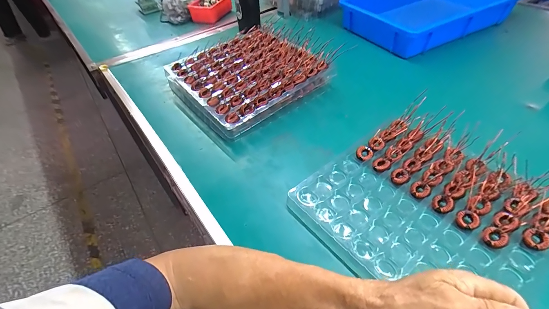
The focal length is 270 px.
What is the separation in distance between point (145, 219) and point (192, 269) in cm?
104.9

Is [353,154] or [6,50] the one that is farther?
[6,50]

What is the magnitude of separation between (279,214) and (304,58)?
1.187 ft

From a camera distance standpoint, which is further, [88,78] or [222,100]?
[88,78]

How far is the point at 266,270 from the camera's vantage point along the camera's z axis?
0.279 m

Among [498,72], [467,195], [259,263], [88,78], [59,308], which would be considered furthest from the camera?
[88,78]

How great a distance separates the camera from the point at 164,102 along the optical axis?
0.595m

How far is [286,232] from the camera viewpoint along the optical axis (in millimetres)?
381

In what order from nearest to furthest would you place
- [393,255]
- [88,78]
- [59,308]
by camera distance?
[59,308] < [393,255] < [88,78]

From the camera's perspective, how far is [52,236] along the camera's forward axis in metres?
1.162

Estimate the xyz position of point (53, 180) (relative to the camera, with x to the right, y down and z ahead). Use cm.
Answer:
(-109.8, 13.1, 133.1)

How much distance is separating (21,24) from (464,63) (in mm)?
2290

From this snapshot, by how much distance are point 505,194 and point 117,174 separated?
149.6cm

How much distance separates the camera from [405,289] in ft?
0.737

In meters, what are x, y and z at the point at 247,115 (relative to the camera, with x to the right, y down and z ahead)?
(-0.049, -0.071, 0.494)

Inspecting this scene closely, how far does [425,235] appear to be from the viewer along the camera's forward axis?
36.2 cm

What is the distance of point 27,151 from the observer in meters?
1.386

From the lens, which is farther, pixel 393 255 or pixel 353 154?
pixel 353 154

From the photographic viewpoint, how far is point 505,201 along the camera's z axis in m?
0.377

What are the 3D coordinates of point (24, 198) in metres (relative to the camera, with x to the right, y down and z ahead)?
(-1.142, 0.200, 1.221)

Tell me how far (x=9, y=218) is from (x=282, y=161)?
140.6 cm

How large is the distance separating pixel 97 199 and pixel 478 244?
1439 millimetres

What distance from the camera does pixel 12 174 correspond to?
1327 millimetres
